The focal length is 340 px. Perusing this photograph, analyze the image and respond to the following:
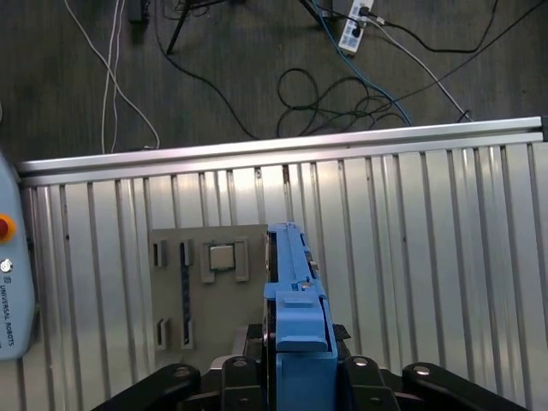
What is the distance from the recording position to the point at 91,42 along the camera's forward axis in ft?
4.37

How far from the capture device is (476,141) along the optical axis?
0.49 m

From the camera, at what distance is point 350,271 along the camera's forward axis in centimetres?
48.9

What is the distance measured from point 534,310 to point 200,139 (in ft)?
3.77

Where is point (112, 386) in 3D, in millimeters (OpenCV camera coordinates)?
(-225, 251, 475)

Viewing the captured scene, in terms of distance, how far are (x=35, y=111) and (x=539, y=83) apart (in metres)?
2.02

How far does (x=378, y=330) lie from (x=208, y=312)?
0.796ft

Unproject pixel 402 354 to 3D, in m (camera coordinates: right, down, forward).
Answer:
(0.188, 0.209, 0.484)

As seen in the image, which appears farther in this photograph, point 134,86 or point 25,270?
point 134,86

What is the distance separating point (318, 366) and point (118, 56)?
4.970 ft

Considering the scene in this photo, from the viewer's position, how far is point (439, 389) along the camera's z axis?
102 mm

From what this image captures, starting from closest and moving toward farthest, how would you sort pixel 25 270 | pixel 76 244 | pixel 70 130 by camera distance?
pixel 25 270 < pixel 76 244 < pixel 70 130

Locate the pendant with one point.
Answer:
[13, 300]

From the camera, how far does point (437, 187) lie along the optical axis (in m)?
0.49

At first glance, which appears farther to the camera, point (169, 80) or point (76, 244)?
point (169, 80)

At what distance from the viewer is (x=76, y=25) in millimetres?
1330

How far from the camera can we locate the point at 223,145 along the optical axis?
0.48m

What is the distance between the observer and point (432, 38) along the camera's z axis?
1.36 m
